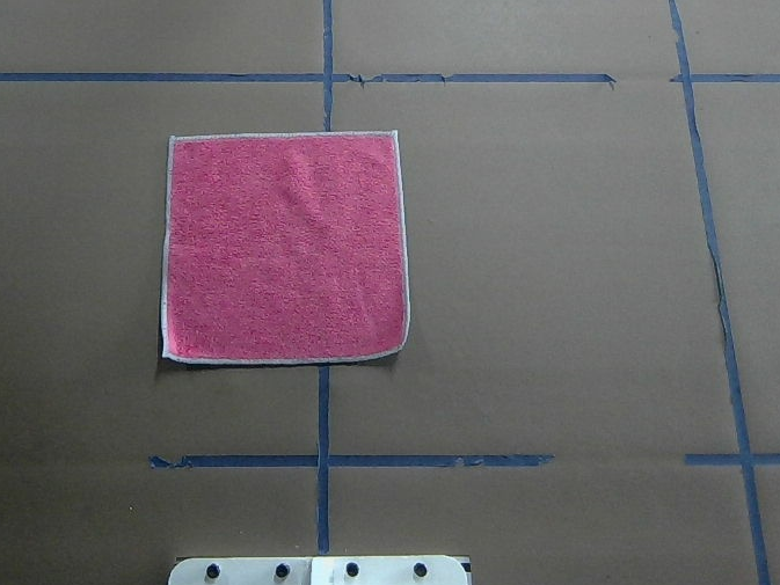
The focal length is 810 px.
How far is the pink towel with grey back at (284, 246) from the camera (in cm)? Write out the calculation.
Physical size ≈ 24.7 cm
Edge pixels: (163, 250), (405, 243)
Size in pixels = √((405 - 163)² + (250 - 243)²) = 242 px
Distance = focal length × physical size / size in pixels = 810 × 24.7 / 242 = 82.7 cm
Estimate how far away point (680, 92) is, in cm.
89.3
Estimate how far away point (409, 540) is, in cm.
73.3
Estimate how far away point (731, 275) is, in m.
0.82
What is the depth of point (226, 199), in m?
0.84
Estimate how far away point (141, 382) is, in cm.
78.3
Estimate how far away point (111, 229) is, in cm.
83.0
